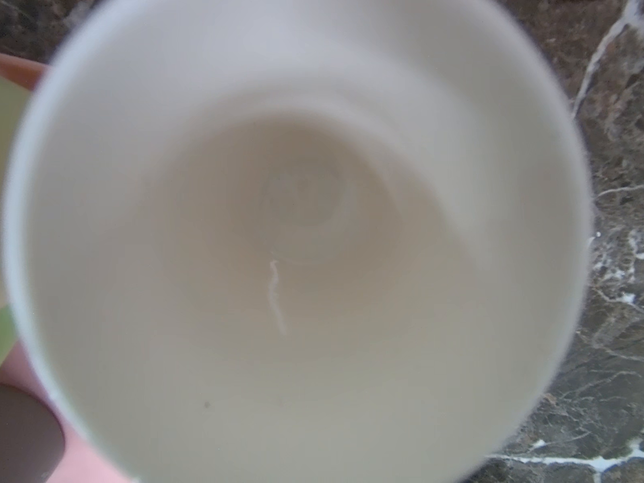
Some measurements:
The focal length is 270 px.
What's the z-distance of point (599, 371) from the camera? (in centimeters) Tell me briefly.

Roughly 18.6 cm.

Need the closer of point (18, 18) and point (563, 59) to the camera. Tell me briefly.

The nearer one is point (18, 18).

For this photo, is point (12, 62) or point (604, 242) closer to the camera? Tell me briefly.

Point (12, 62), by the look of it.

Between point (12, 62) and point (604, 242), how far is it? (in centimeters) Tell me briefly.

It comes to 30.1 cm.

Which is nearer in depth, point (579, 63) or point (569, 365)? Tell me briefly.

Point (579, 63) is closer to the camera.

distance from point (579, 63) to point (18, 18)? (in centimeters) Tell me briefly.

About 25.8 cm.

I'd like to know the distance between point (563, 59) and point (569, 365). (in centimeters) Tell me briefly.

roughly 17.3 cm

